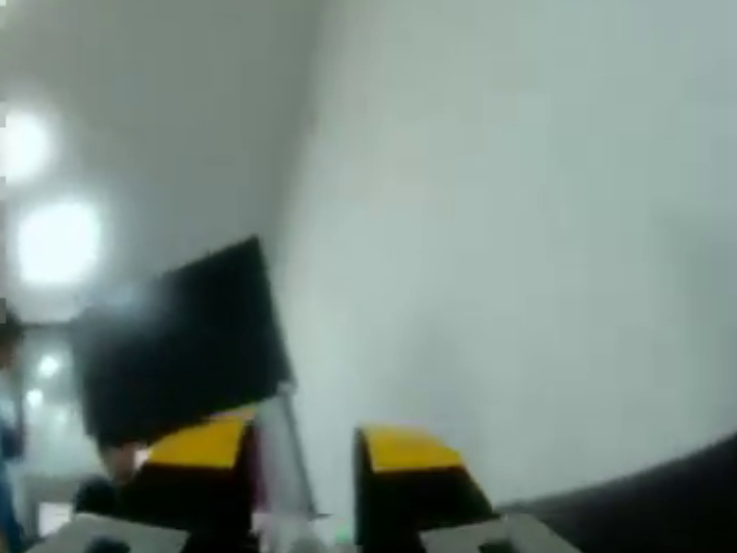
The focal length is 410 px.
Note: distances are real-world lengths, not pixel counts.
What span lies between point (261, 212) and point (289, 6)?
3.696 ft

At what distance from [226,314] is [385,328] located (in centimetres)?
54.6

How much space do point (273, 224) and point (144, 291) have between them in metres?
1.32

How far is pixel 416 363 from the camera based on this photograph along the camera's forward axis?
114.1cm

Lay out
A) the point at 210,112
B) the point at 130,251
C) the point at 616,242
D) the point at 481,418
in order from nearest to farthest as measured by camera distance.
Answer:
1. the point at 616,242
2. the point at 481,418
3. the point at 210,112
4. the point at 130,251

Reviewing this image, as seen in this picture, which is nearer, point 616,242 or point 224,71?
point 616,242

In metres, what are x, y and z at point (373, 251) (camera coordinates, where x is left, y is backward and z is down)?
(-0.015, -1.287, -0.075)

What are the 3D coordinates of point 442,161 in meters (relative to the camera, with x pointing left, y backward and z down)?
(-0.170, -0.903, -0.253)

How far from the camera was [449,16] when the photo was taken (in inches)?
29.54

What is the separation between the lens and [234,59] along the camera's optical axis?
1.42m

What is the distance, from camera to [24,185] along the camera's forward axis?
56.13 inches

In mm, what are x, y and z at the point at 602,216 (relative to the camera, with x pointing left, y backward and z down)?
(-352, -545, -78)

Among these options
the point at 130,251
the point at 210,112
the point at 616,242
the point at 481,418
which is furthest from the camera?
the point at 130,251

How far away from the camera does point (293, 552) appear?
212 mm

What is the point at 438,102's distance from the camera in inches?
34.07

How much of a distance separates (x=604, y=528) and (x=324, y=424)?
1760 mm

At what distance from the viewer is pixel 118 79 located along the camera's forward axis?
1.27m

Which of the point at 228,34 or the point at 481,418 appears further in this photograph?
the point at 228,34

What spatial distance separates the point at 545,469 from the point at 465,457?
293 millimetres

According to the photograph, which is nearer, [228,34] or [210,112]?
[228,34]

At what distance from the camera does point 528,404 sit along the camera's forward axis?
0.75 m

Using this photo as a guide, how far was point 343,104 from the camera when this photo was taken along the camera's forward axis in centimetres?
130.5

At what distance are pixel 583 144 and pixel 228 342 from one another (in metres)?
0.78
